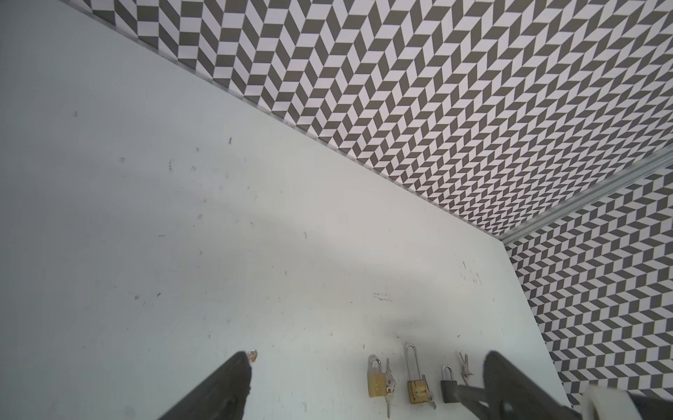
**Question:** Which direction of camera yaw, left or right, would bring the dark grey padlock at (449, 385) closer to the middle of the image?
**Answer:** right

**Question:** If this image were spun half a turn, would the gripper appear right of the dark grey padlock at (449, 385)?
**Answer:** yes

